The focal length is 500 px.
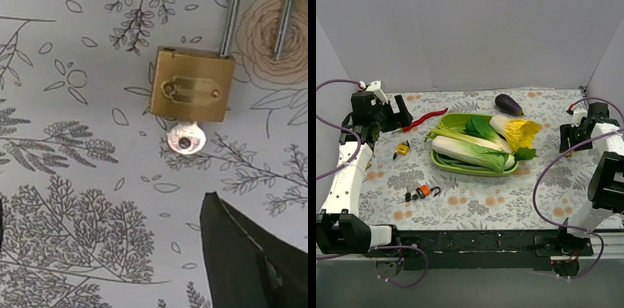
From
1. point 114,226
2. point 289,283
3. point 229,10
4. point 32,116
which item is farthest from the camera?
point 114,226

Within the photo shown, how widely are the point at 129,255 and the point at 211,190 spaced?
0.051 m

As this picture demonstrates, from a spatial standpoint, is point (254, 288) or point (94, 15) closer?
point (254, 288)

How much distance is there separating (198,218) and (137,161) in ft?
0.129

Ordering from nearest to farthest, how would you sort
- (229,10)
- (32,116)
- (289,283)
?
1. (289,283)
2. (229,10)
3. (32,116)

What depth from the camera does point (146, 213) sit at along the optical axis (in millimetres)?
230

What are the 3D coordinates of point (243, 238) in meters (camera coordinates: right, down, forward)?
(0.019, 0.018, 0.111)

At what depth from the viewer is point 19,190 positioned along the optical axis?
22.5 cm

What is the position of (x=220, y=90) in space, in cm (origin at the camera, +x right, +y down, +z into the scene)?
(2.5, -2.4, 19.6)

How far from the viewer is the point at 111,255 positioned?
239mm

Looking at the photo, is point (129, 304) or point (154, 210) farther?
point (129, 304)

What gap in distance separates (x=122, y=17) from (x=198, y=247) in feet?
0.364

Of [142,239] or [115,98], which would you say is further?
[142,239]

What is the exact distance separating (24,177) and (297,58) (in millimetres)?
126

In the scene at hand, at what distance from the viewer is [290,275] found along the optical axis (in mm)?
91

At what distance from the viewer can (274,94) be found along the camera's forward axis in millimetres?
208

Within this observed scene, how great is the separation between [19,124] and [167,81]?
0.221ft

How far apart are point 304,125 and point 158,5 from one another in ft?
0.256

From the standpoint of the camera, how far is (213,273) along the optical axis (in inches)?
5.60

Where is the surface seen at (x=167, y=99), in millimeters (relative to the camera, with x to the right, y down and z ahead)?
(5, -21, 196)

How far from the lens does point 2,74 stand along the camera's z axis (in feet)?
0.665

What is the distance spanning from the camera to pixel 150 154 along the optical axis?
0.715 ft

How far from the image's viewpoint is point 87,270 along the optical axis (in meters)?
0.243
